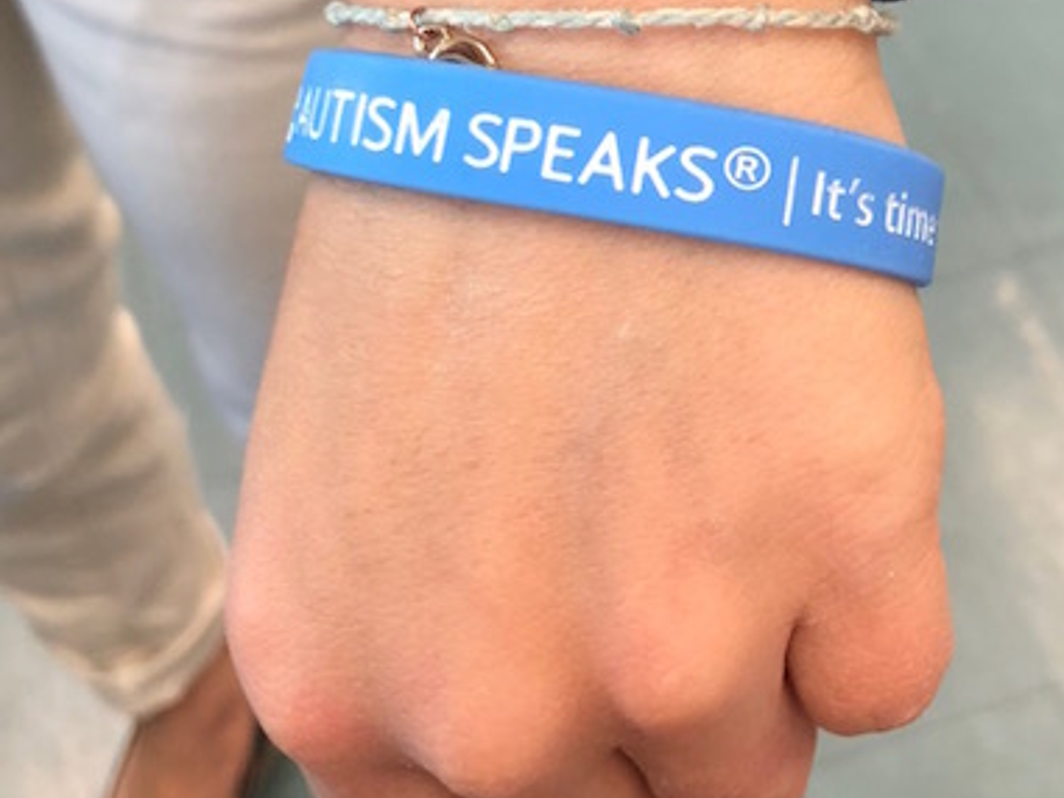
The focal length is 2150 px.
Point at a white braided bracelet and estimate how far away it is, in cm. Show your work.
Pixel: (612, 20)
Edges: (328, 15), (897, 26)
Span in the image = sqrt((897 - 328)^2 + (26 - 15)^2) = 569 px
True span ≈ 6.2 cm
Distance = focal length * true span / span in the image = 2150 * 6.2 / 569 = 23.4 cm
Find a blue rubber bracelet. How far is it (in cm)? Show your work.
Pixel: (621, 157)
Edges: (297, 101), (934, 213)
Span in the image = sqrt((934 - 297)^2 + (213 - 101)^2) = 647 px
True span ≈ 6.7 cm
Distance = focal length * true span / span in the image = 2150 * 6.7 / 647 = 22.3 cm
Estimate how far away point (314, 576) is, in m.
0.225
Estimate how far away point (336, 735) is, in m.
0.226
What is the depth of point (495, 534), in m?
0.220
